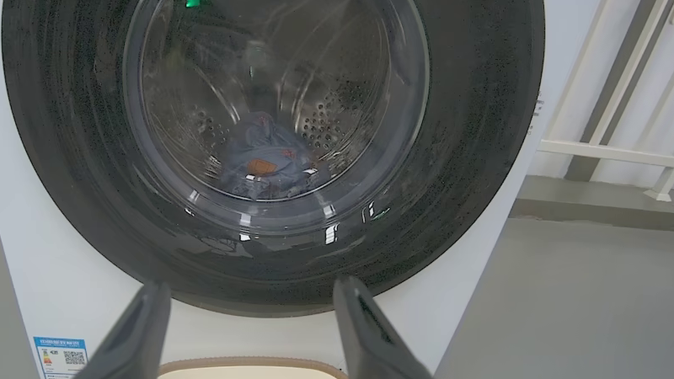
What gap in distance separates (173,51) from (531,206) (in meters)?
1.296

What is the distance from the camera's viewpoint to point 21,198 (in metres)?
0.369

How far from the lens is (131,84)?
14.63 inches

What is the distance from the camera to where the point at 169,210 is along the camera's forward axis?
16.15 inches

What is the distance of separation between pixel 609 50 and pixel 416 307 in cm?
124.3

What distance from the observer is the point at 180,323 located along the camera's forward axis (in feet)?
1.577

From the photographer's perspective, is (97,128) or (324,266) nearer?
(97,128)

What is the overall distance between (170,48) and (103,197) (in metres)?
0.159

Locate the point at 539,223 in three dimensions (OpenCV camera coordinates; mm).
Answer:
(629, 112, 1418)

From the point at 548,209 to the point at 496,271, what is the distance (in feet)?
1.558

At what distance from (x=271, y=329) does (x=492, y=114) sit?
1.157 ft

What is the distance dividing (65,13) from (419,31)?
0.304m

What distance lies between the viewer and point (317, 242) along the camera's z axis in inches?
17.79

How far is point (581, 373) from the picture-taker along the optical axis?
0.802 m

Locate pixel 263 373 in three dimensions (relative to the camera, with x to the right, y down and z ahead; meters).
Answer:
(-0.092, 0.235, 0.503)

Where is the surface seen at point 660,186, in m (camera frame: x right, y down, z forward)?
(1.128, -0.006, 1.633)

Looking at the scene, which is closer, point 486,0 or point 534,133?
point 486,0

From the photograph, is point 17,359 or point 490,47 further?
point 17,359

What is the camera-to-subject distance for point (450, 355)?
76.7cm

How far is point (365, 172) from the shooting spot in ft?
1.560

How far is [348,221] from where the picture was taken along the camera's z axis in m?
0.460
